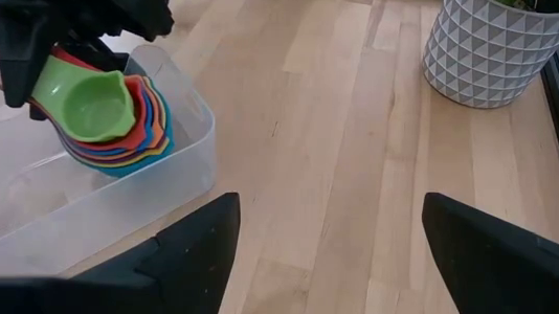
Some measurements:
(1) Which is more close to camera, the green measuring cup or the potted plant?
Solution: green measuring cup
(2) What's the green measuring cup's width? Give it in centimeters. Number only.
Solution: 7.7
